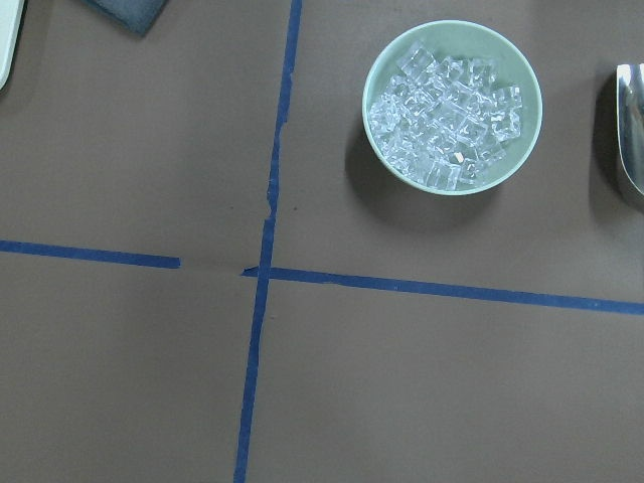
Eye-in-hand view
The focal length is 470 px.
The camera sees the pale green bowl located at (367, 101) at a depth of 35.6 centimetres.
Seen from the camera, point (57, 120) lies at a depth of 40.8 centimetres.
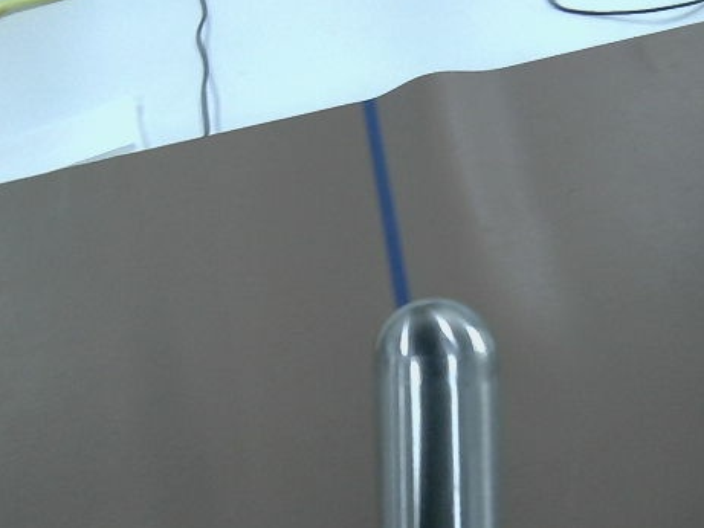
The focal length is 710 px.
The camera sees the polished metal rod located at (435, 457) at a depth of 11.2 centimetres.
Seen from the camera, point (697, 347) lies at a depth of 39.2 centimetres.
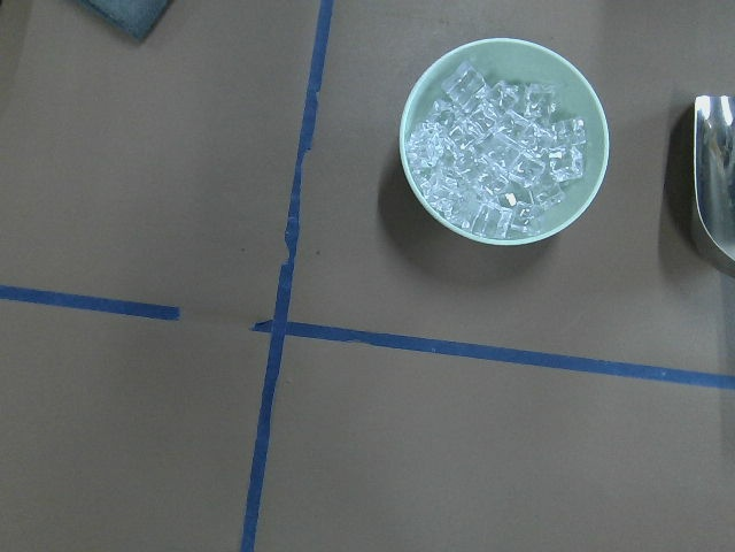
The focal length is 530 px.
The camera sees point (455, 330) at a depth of 38.7 centimetres.
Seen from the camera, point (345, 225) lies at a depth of 39.0 centimetres.
